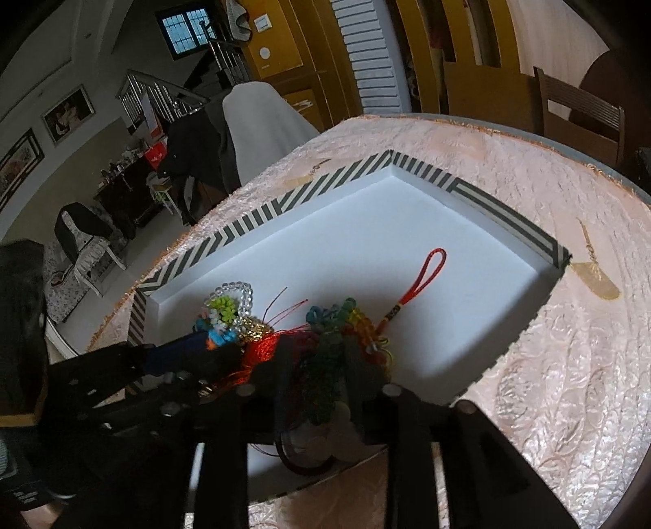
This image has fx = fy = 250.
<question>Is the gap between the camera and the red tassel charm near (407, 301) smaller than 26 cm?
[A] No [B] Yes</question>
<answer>B</answer>
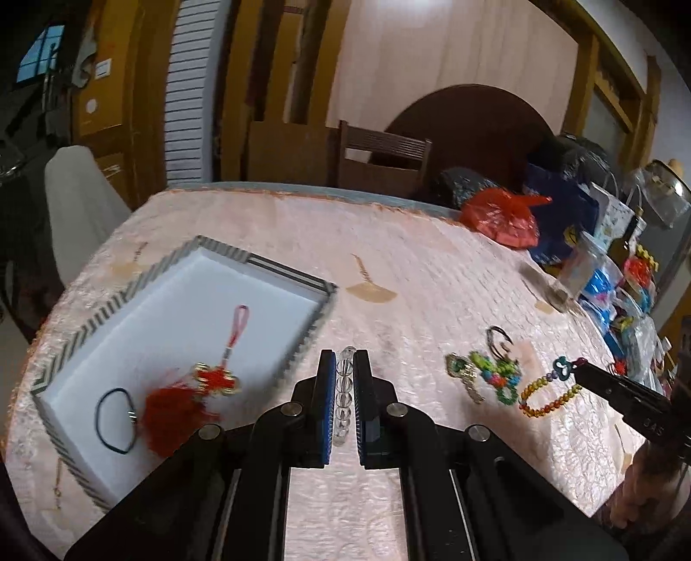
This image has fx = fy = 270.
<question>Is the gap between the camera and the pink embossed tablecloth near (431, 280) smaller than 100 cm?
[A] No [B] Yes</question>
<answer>B</answer>
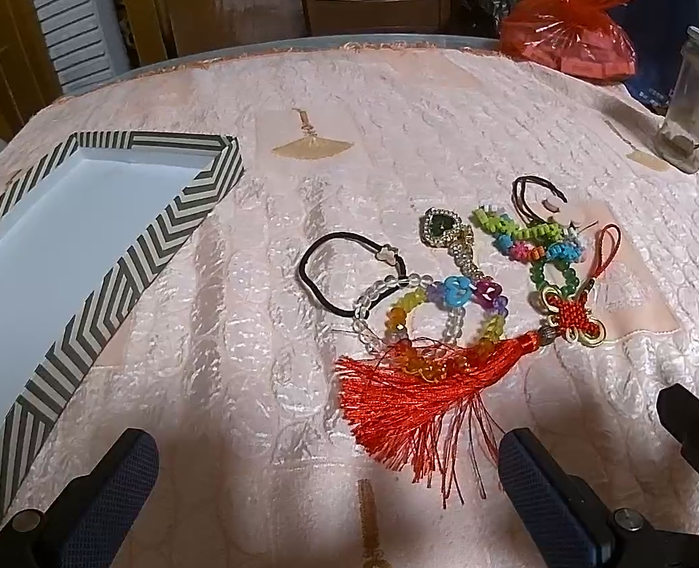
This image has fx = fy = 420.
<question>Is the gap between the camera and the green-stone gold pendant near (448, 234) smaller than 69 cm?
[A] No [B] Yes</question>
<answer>B</answer>
